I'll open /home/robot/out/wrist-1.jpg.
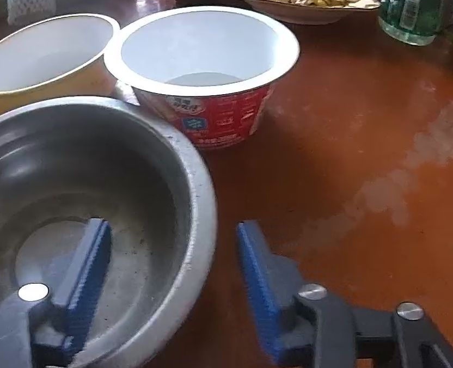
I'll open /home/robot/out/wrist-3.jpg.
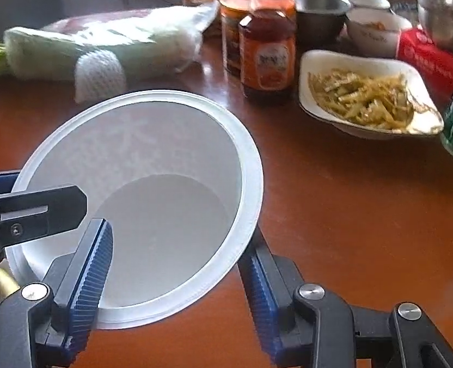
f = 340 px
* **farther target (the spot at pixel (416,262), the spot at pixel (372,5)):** the spot at pixel (372,5)
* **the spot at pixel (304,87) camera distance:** 14.0 in
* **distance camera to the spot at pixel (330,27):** 18.4 in
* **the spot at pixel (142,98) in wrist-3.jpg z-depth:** 6.0 in
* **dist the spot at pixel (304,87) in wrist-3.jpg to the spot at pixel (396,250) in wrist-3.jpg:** 8.0 in
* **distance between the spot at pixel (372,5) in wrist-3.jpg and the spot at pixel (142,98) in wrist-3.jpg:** 21.5 in
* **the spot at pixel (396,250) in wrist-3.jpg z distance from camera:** 9.4 in
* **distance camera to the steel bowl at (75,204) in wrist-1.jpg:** 6.4 in
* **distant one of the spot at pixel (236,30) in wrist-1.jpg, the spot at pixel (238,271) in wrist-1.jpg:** the spot at pixel (236,30) in wrist-1.jpg
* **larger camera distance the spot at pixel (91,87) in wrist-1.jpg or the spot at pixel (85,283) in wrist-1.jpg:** the spot at pixel (91,87) in wrist-1.jpg
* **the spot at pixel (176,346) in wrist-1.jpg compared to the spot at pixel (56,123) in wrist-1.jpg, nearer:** the spot at pixel (176,346) in wrist-1.jpg
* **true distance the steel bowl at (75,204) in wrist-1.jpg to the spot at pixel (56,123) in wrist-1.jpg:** 1.7 in
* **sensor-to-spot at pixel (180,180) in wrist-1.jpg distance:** 5.2 in
